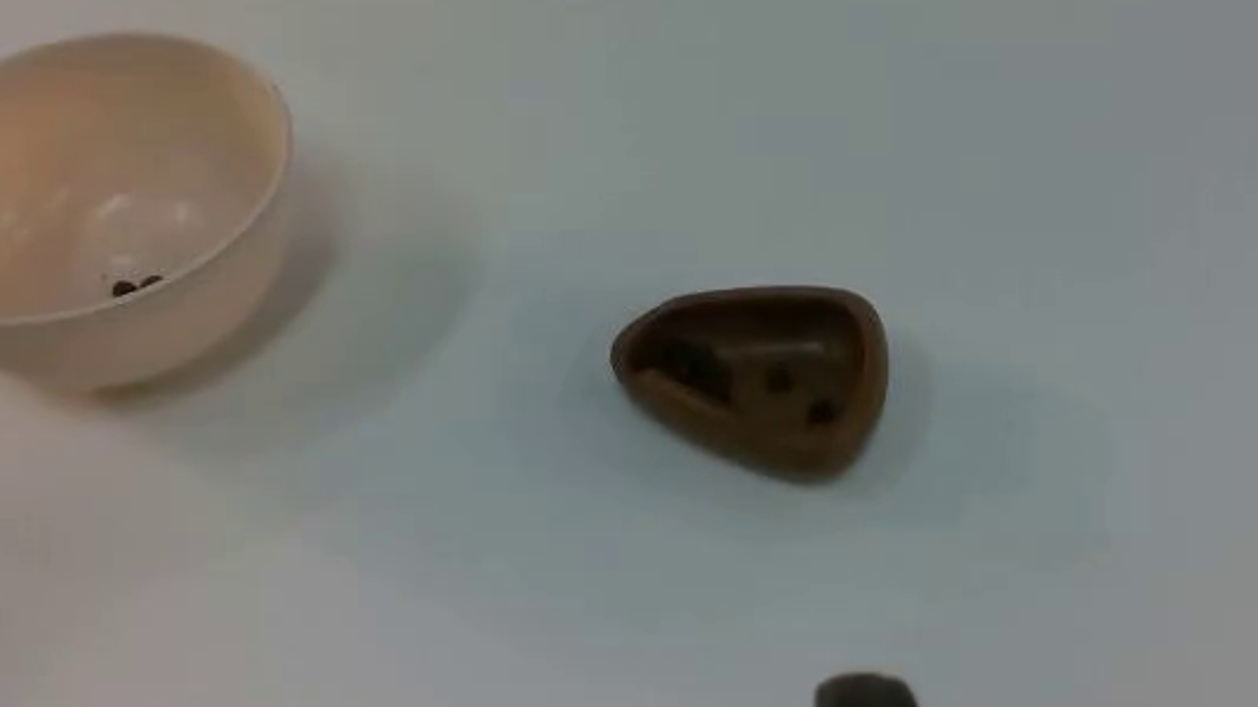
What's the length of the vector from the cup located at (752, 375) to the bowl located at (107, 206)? About 26.4 centimeters, straight-line.
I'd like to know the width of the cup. Approximately 6.3 centimeters.
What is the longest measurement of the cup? Around 8.8 centimeters, longest side.
